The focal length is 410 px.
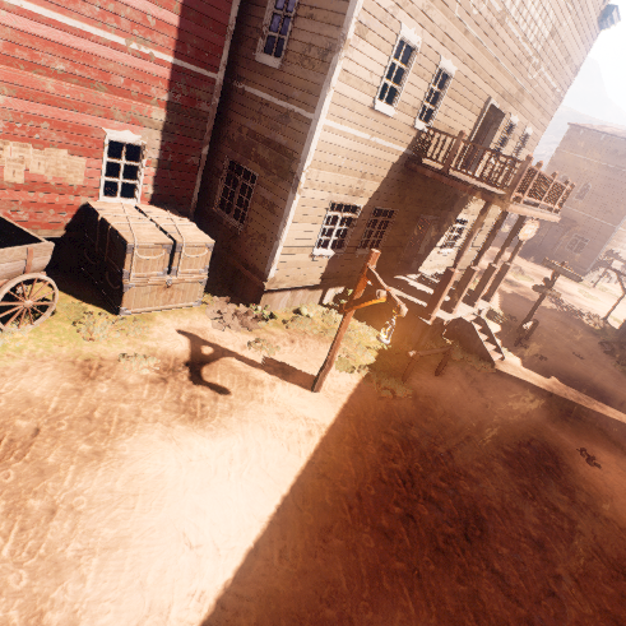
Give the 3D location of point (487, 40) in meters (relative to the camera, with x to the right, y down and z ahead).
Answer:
(4.86, -7.58, 11.37)

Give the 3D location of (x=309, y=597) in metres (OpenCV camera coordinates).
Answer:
(-0.05, 3.65, 5.17)

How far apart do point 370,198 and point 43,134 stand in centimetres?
769

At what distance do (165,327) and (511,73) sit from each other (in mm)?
13318

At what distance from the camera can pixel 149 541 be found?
5.14 meters

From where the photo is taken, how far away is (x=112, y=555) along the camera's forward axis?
4.86 meters

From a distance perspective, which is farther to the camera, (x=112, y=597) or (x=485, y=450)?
(x=485, y=450)

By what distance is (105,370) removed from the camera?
7.41 meters

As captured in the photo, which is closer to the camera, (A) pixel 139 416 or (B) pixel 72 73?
(A) pixel 139 416

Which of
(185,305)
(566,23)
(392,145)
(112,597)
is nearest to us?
(112,597)

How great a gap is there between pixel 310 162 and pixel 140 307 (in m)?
5.00

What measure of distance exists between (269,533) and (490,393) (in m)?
8.26

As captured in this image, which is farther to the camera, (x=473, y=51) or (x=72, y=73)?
(x=473, y=51)

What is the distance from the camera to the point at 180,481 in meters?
5.99

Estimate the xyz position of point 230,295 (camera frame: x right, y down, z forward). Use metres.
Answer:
(-2.31, -0.49, 11.48)

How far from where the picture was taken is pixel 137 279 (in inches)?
343

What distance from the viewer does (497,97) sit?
13485 mm

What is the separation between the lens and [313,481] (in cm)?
679

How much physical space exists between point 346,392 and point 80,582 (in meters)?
5.97

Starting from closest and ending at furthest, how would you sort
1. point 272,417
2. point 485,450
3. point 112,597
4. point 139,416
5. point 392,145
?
point 112,597 → point 139,416 → point 272,417 → point 485,450 → point 392,145

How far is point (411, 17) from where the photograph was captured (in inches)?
353

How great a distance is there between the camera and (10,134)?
25.3 feet

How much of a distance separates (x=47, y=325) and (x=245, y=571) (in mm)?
5882
